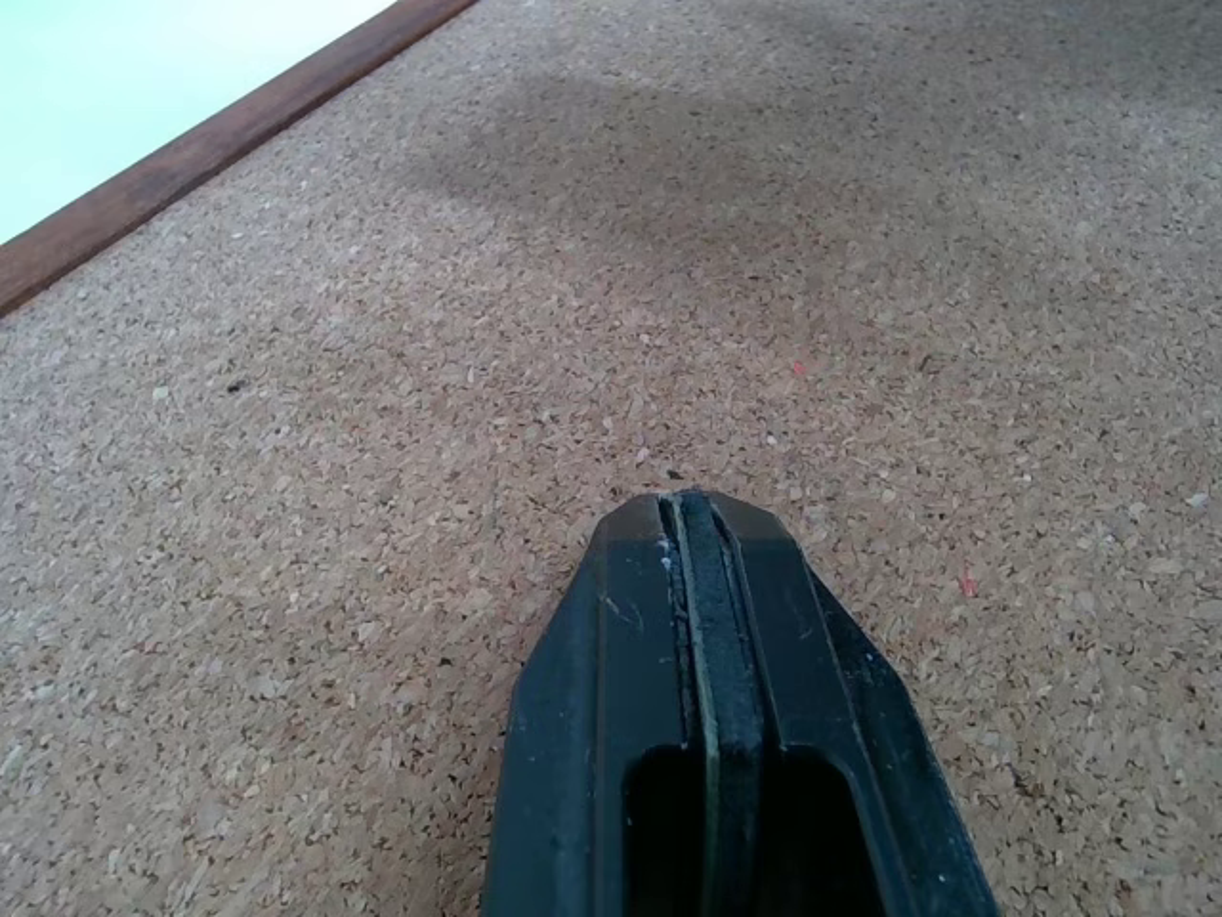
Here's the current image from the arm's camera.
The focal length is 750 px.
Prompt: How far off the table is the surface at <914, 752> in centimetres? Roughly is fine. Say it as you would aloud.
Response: three centimetres

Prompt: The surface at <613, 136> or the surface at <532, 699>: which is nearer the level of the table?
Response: the surface at <613, 136>

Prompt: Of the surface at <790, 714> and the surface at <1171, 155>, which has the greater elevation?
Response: the surface at <790, 714>

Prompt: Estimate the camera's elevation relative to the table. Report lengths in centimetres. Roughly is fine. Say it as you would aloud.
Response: ten centimetres

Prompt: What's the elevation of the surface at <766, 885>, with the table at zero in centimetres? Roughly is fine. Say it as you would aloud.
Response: two centimetres

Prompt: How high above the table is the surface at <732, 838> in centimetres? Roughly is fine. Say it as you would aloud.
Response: three centimetres

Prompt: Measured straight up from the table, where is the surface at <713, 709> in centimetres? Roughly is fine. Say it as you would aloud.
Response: three centimetres

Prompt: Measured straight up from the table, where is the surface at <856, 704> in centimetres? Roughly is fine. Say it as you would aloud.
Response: three centimetres

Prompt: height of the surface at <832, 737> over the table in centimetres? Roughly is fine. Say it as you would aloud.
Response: three centimetres

